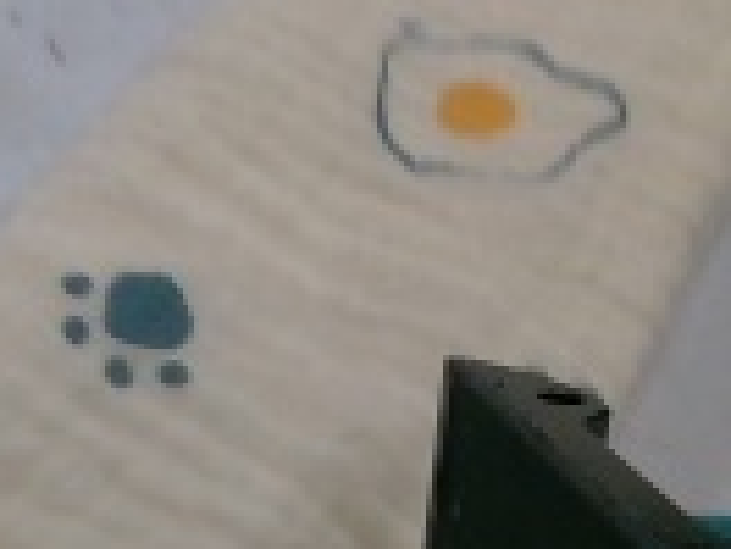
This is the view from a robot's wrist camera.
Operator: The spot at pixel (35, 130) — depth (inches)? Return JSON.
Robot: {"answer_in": 6.7}
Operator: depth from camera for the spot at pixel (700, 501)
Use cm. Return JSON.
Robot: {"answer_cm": 15.9}
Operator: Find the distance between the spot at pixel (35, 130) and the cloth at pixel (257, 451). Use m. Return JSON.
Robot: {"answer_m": 0.078}
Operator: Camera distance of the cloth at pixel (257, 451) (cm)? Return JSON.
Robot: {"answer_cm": 11.3}
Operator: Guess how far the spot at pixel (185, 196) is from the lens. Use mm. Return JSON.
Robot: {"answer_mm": 147}
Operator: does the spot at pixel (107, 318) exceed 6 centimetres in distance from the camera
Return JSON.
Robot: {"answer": true}
